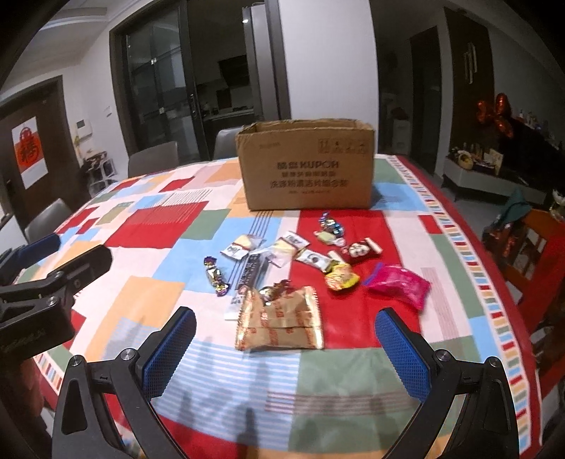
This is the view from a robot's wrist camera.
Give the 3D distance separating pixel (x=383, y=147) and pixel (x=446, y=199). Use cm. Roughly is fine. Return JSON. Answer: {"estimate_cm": 335}
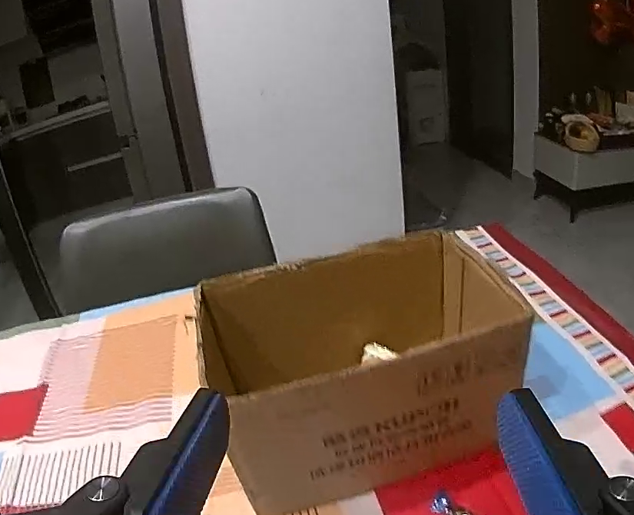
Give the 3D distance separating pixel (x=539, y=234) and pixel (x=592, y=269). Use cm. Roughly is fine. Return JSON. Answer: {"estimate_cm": 38}
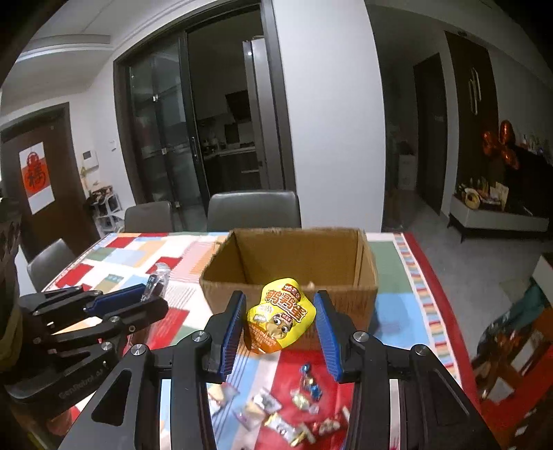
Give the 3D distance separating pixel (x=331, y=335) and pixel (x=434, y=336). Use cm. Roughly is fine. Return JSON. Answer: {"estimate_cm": 35}
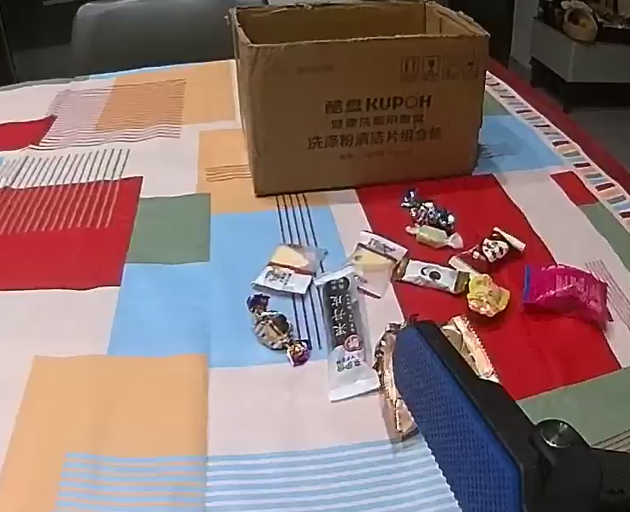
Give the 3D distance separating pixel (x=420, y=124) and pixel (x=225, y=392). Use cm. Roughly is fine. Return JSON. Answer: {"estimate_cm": 30}
